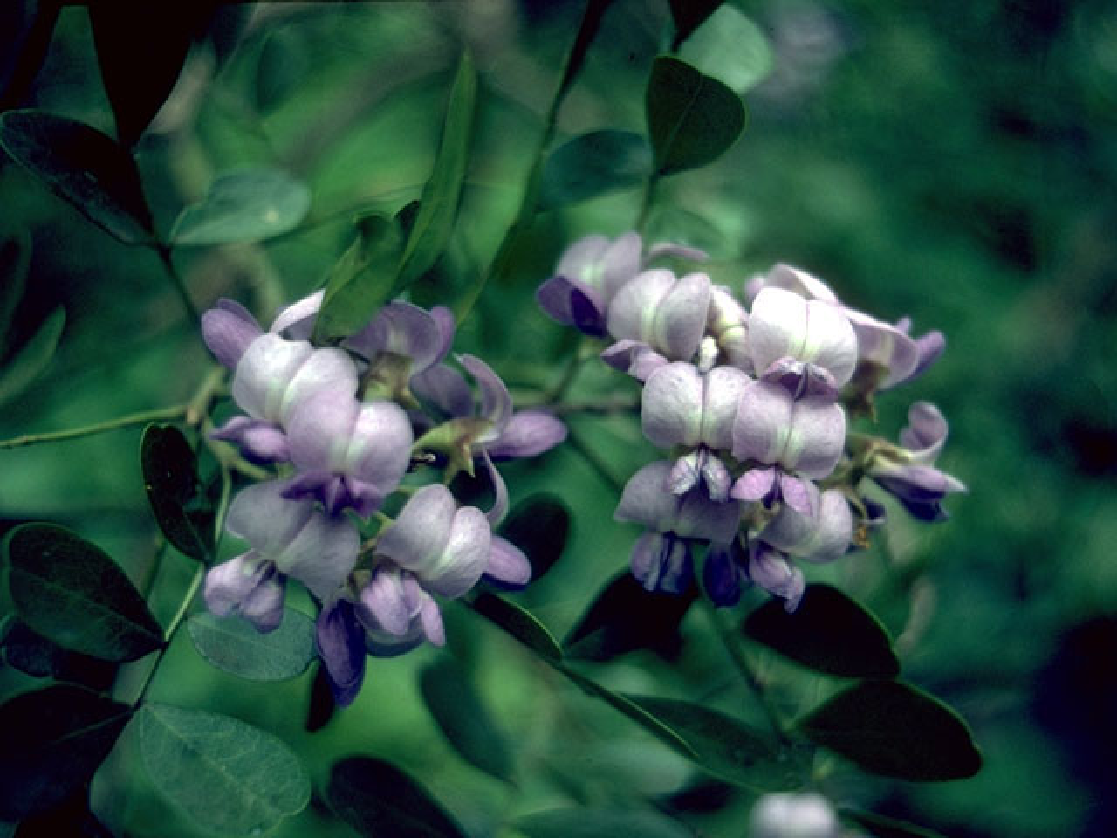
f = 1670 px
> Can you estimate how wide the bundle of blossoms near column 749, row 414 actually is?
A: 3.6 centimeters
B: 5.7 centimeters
B: 5.7 centimeters
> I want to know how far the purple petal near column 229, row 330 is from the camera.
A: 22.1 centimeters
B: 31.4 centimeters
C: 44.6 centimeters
A: 22.1 centimeters
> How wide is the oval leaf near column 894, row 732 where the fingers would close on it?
1.4 centimeters
